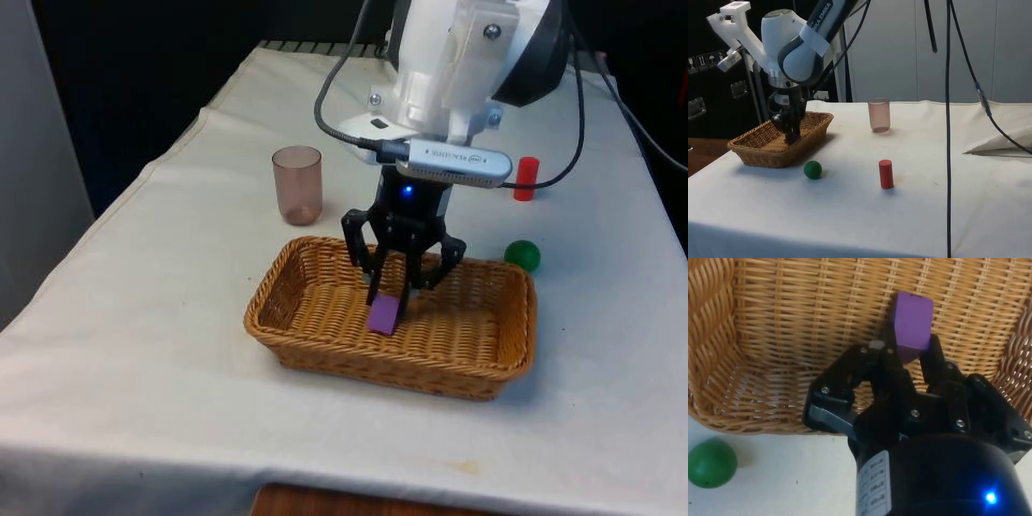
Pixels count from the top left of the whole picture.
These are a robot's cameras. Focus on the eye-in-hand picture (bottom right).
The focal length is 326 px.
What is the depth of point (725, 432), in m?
0.235
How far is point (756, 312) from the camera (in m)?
0.241
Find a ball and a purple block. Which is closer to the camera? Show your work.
Ball: at (711, 463), depth ≈ 28.7 cm
Purple block: at (910, 325), depth ≈ 23.3 cm
Comparison: 23.3 < 28.7
Closer: purple block
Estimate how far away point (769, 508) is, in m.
0.376
